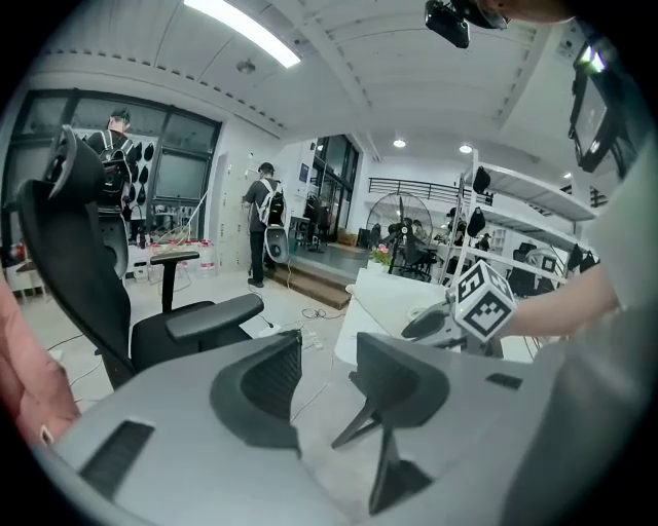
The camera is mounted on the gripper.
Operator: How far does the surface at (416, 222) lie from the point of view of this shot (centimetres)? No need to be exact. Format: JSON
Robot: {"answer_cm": 152}
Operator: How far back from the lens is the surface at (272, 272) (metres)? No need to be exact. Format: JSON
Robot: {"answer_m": 2.34}
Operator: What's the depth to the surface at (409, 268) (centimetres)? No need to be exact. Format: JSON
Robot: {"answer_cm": 297}
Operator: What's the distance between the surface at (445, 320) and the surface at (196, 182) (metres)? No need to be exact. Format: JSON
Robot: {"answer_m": 3.25}
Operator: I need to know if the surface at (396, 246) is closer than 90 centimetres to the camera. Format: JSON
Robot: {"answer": false}
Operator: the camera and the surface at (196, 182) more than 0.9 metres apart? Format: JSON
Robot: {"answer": true}
